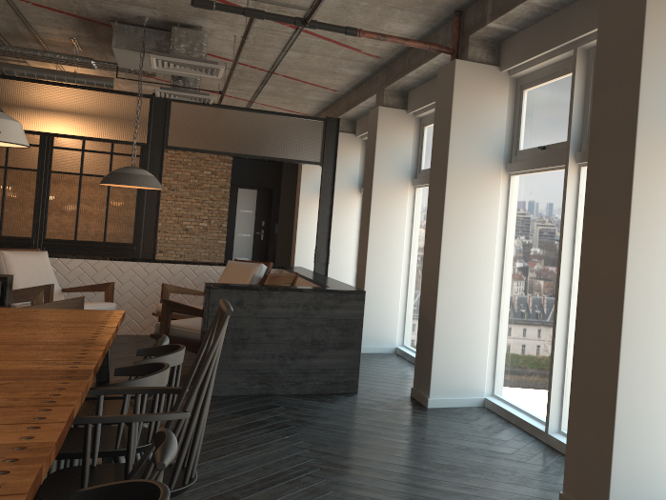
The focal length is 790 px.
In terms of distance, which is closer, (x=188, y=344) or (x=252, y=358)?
(x=252, y=358)

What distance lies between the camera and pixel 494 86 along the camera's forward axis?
6.12 m

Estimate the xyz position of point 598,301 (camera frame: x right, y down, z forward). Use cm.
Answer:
(121, 25, 357)

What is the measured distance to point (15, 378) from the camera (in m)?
2.74

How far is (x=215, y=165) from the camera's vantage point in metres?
15.3

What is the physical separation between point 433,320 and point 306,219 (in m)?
8.36

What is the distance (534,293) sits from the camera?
5.62 metres

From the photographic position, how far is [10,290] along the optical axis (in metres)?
6.37

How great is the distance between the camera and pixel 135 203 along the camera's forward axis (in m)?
11.5

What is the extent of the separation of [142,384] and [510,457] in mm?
2395

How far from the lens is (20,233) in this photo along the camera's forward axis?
1128 centimetres

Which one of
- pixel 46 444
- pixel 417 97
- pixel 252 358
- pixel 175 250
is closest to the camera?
pixel 46 444

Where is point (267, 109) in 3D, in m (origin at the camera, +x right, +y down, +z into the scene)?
(-0.95, -2.19, 13.20)

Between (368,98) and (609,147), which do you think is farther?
(368,98)

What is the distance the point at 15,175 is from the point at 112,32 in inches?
138

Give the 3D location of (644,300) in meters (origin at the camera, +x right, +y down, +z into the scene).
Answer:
(1.36, 0.23, 3.36)

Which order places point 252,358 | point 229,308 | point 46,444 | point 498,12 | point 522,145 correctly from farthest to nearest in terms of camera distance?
point 252,358 → point 522,145 → point 498,12 → point 229,308 → point 46,444

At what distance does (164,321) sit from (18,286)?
2.02 metres

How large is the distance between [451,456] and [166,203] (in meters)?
11.2

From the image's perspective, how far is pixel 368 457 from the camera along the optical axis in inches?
187

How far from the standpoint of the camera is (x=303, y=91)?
11142 mm

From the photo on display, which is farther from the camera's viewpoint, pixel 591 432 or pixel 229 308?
pixel 591 432

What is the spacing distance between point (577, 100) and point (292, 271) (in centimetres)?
478
